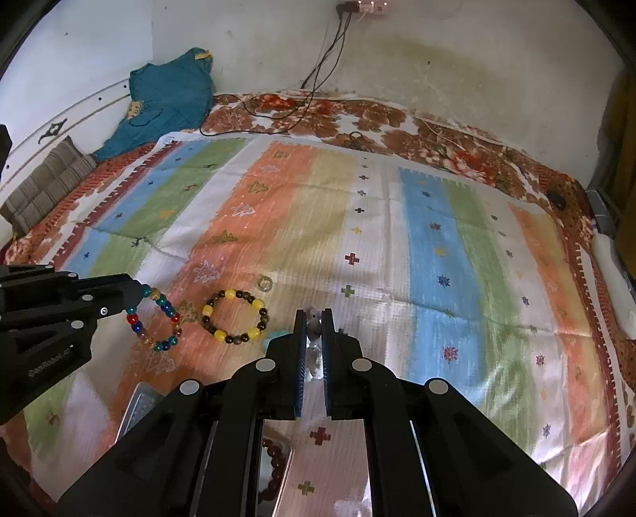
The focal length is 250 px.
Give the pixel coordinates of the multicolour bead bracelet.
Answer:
(157, 317)

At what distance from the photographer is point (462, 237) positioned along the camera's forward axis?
1.254 ft

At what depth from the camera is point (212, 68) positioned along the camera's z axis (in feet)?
2.32

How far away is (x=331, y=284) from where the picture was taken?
0.971ft

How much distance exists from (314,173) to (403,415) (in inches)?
18.34

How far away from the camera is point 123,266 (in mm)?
282

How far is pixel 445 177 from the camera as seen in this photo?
1.725 feet

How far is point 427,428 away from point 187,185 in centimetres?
50.5

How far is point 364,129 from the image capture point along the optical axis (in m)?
0.63

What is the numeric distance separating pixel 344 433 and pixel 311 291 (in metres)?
0.17

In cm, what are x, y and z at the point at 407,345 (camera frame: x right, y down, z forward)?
(10.0, 9.5, 24.7)

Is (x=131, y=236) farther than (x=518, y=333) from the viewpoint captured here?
Yes

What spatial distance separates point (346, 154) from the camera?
0.54 m

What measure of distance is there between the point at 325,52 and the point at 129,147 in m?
0.72

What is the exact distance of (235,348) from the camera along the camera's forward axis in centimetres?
23.9

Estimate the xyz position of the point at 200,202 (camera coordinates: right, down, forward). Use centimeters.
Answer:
(-20.4, -10.1, 38.5)

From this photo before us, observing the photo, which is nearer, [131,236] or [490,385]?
[490,385]

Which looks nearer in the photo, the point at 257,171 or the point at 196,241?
the point at 196,241
